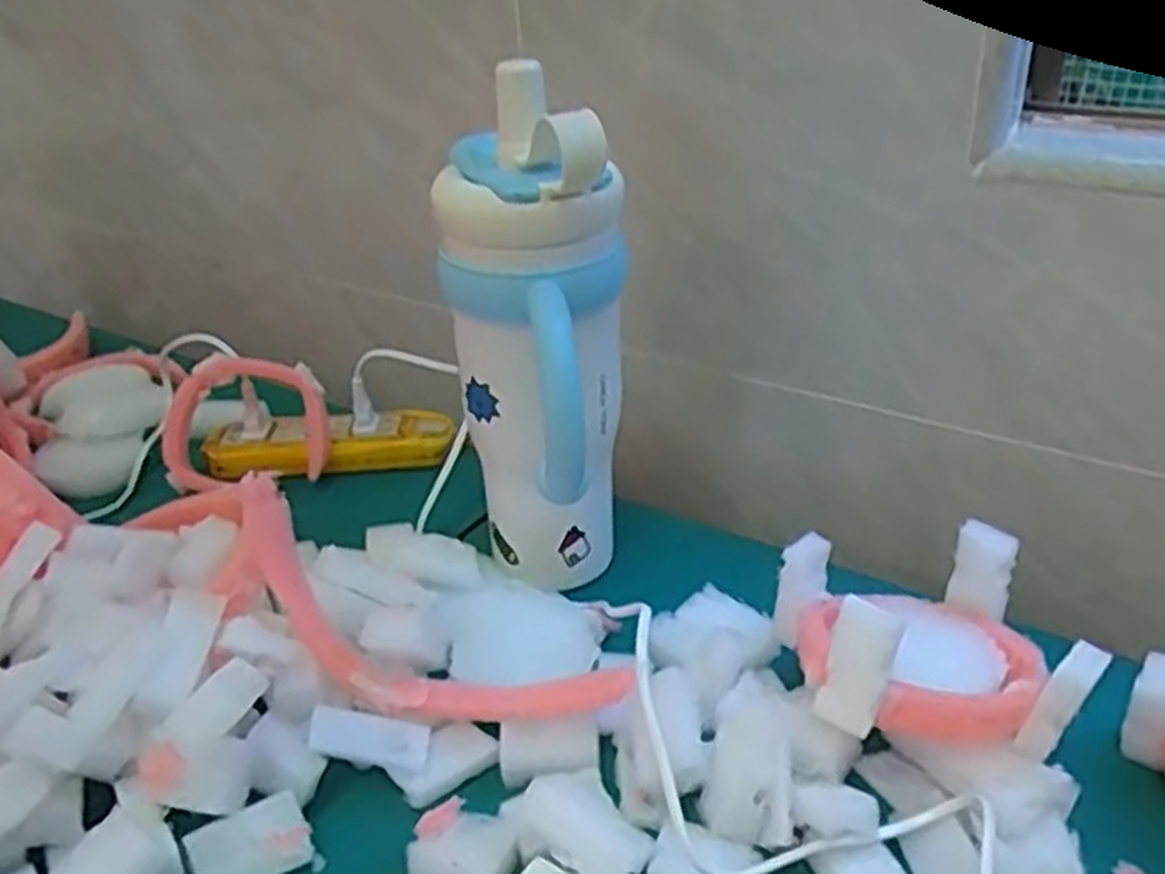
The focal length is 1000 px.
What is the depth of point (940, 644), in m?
0.444
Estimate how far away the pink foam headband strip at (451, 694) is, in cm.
49.6
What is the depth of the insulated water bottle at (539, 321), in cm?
54.5
